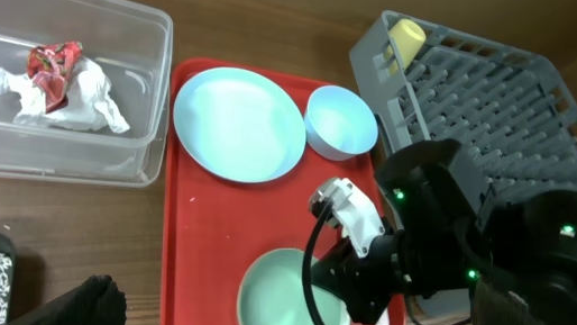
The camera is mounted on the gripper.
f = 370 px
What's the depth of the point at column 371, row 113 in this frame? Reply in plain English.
Approximately 56.2 centimeters.
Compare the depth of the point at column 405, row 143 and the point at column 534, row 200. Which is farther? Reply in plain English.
The point at column 405, row 143 is further.
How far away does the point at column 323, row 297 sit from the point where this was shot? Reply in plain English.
I'd estimate 41.6 centimeters.
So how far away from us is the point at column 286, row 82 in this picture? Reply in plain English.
About 58.0 centimeters from the camera.
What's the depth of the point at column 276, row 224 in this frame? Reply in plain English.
46.5 centimeters.
